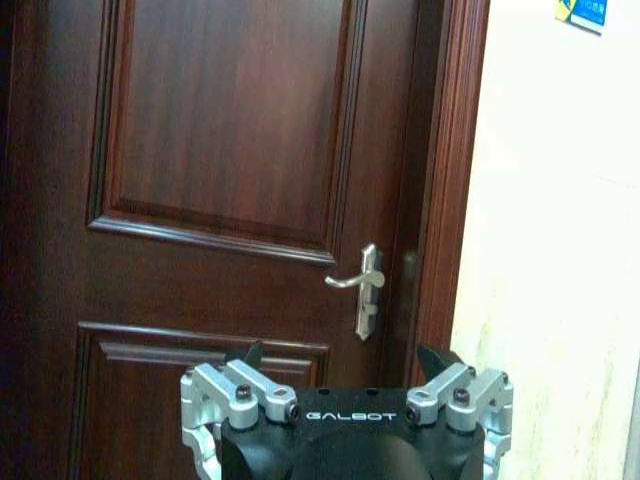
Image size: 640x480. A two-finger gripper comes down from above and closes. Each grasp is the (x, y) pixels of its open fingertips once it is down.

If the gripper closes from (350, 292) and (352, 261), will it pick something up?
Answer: Yes

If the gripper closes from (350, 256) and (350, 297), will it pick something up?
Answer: Yes

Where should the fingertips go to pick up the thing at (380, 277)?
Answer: [[350, 289], [351, 265]]

